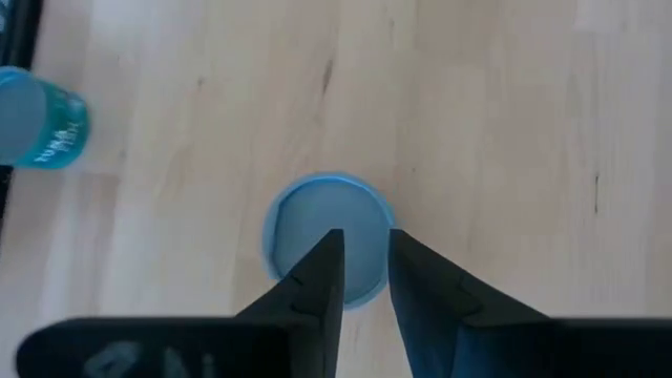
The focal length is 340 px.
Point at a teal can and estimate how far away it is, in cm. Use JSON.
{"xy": [45, 127], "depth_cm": 21.7}
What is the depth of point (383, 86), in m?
0.214
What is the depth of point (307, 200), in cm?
16.1
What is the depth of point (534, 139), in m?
0.197
